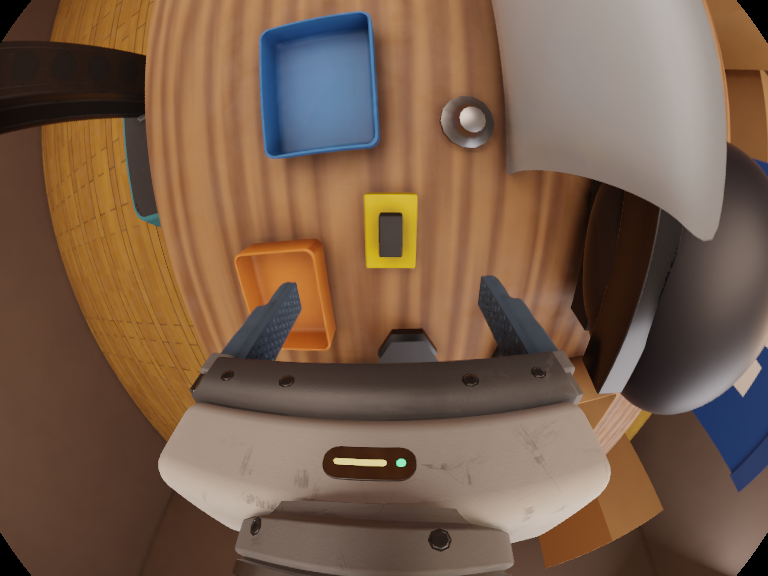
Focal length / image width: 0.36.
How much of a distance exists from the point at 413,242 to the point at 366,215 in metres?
0.052

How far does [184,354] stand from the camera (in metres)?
1.192

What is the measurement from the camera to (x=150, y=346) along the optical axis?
3.924ft

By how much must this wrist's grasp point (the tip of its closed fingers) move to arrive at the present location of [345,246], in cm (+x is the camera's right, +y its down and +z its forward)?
(-4.3, -4.6, 11.8)

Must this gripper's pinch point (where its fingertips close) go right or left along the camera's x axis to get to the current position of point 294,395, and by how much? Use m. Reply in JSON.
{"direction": "left", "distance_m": 0.026}

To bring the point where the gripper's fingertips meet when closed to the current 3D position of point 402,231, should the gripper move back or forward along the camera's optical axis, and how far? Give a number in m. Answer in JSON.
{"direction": "forward", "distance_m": 0.079}

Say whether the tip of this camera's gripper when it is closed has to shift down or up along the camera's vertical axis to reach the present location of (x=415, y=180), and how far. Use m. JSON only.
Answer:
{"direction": "up", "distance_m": 0.106}

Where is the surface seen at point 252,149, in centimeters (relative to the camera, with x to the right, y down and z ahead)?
(-13.5, -14.2, 23.5)

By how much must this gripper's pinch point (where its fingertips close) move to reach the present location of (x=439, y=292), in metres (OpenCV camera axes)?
(0.060, 0.002, 0.138)

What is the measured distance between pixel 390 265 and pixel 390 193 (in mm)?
72

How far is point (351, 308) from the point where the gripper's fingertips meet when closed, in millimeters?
158

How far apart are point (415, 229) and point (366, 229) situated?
0.047 m

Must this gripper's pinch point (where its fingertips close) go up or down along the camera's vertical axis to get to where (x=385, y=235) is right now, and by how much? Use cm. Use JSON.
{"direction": "up", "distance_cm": 5.0}

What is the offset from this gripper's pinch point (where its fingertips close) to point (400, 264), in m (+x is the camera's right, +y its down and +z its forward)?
(0.014, -0.027, 0.110)

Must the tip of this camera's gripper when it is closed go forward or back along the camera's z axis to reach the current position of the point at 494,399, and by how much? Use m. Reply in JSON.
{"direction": "back", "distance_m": 0.103}

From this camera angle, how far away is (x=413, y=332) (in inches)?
12.51

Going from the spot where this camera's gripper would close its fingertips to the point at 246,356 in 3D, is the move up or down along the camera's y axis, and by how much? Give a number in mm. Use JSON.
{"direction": "down", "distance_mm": 25}

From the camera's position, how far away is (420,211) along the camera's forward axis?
26.2 centimetres

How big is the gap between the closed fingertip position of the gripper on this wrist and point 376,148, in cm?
15.3

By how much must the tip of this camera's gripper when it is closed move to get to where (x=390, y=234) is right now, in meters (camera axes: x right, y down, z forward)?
(0.003, -0.051, 0.080)
